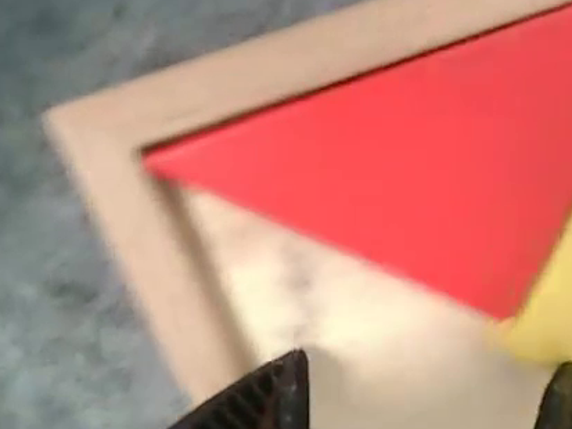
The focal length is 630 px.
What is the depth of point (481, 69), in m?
0.106
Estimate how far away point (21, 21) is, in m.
0.103
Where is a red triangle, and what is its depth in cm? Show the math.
Location: (443, 165)
Opposite edges: (426, 55), (515, 310)
Apparent size = sqrt((515 - 426)^2 + (310 - 55)^2) = 270 px
Real size: about 5.0 cm
Distance from the camera = focal length * real size / apparent size = 630 * 5.0 / 270 = 11.7 cm
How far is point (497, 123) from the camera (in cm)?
10.9
